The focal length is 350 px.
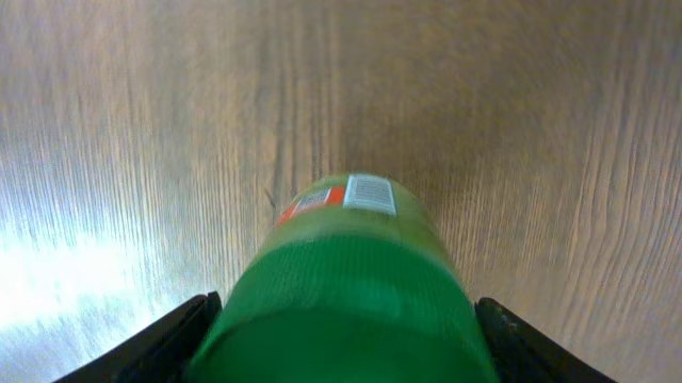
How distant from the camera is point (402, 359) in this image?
0.065 metres

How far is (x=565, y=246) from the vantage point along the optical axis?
0.617 feet

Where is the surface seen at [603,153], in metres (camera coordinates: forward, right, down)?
(0.177, 0.137, -0.019)

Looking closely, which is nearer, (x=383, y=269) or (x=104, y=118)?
(x=383, y=269)

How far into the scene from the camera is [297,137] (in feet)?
0.577

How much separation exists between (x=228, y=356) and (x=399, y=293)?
0.036 m

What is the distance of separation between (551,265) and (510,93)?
98mm

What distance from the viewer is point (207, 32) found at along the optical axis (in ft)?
0.542

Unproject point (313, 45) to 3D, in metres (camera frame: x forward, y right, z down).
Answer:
(0.166, -0.012, -0.070)

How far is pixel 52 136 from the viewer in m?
0.176

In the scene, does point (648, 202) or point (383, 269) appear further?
point (648, 202)

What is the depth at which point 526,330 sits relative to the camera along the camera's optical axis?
7.4 cm

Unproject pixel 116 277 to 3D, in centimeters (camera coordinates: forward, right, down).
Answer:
(19.3, -12.5, 4.9)

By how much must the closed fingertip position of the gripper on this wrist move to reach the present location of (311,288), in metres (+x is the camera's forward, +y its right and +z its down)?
(-0.022, -0.005, -0.014)

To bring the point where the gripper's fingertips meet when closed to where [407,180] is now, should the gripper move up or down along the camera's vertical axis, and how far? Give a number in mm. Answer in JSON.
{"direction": "up", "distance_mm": 40}

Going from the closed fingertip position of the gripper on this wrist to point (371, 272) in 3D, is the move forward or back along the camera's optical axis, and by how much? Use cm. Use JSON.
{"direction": "back", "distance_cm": 1.7}

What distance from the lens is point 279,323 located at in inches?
2.66

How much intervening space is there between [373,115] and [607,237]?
0.145 metres

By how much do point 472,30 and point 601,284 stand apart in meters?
0.157

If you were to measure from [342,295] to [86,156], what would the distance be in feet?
0.571

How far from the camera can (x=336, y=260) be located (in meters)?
0.081

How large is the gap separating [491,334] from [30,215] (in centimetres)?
22.9

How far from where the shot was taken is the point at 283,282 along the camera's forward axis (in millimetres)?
76

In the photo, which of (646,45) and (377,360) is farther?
(646,45)

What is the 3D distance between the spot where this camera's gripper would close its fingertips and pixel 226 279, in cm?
11.7
